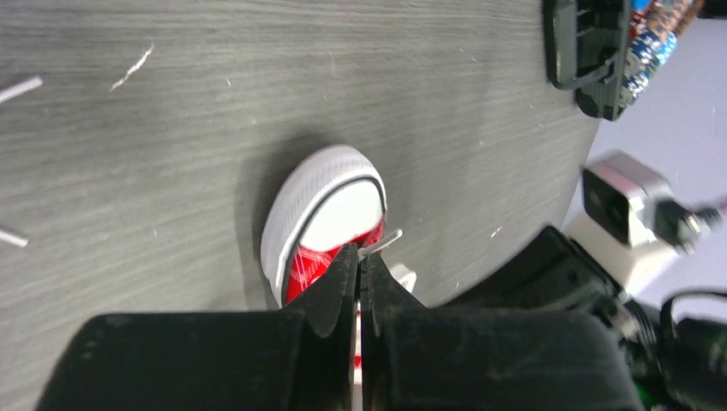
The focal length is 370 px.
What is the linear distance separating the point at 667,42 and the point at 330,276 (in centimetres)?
55.2

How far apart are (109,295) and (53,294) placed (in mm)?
23

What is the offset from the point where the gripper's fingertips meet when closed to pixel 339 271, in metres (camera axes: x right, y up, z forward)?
(-0.004, -0.001, -0.039)

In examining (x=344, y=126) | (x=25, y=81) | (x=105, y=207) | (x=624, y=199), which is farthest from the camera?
(x=344, y=126)

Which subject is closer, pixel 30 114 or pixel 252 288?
pixel 30 114

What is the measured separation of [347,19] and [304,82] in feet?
0.149

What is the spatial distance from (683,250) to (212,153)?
25.4cm

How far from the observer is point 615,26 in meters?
0.371

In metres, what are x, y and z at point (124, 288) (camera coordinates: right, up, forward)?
(-0.124, -0.043, 0.190)

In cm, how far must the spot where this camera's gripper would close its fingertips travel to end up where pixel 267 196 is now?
9.9

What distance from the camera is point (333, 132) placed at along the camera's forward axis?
0.242m

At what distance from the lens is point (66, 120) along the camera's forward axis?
0.484ft

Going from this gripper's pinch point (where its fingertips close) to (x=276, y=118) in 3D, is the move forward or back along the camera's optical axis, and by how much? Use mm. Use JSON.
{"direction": "forward", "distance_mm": 61}

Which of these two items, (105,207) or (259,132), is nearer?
(105,207)

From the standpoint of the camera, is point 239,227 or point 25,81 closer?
point 25,81

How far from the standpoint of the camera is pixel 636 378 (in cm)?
24.9

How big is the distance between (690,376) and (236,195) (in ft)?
0.930

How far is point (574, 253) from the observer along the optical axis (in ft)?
0.726

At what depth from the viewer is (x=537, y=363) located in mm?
31

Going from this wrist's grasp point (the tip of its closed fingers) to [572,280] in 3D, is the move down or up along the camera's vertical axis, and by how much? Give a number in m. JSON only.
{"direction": "down", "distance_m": 0.024}

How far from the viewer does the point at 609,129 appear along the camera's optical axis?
62.7 cm

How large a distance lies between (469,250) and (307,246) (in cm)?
29.9

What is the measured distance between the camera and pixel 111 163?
0.165m

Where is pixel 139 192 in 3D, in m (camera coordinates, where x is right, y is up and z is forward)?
(-0.108, 0.007, 0.177)

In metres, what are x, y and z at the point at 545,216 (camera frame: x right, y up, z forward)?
(0.302, -0.017, 0.611)

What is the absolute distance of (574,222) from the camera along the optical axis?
0.239 m

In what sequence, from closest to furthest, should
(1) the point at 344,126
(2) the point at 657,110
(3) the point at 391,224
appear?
(1) the point at 344,126 → (3) the point at 391,224 → (2) the point at 657,110
